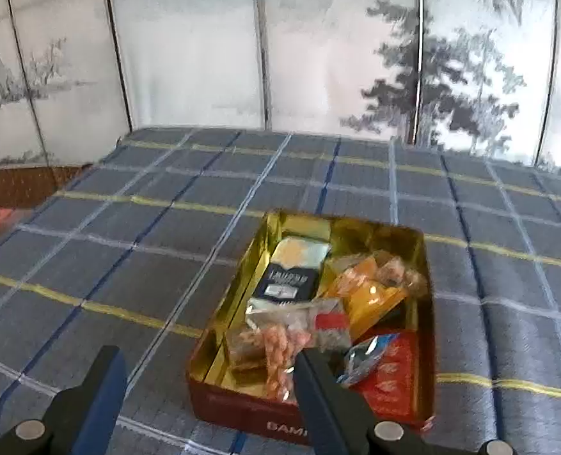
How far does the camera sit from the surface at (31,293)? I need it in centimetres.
The surface at (31,293) sits about 38cm away.
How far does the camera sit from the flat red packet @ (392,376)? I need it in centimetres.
The flat red packet @ (392,376) sits about 29cm away.
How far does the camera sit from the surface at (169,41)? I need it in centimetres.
The surface at (169,41) sits about 116cm away.
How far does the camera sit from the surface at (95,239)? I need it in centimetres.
The surface at (95,239) sits about 47cm away.
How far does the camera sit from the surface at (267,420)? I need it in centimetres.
The surface at (267,420) sits about 25cm away.
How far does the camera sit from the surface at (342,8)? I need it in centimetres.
The surface at (342,8) sits about 103cm away.
